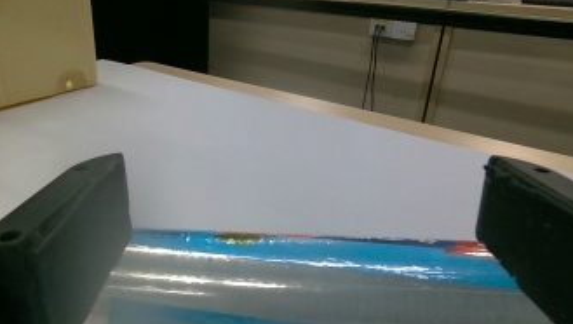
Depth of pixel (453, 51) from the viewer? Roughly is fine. I'd say 140 centimeters.
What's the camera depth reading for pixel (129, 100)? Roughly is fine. I'd estimate 52 centimeters.
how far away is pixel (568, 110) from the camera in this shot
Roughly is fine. About 131 centimeters.
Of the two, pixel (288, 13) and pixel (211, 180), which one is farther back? Looks like pixel (288, 13).
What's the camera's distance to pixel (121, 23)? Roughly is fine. Around 109 centimeters.
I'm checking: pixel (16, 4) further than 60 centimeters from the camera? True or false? false
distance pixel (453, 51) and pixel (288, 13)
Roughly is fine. ~70 centimeters
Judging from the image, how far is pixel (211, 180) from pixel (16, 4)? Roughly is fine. ~35 centimeters
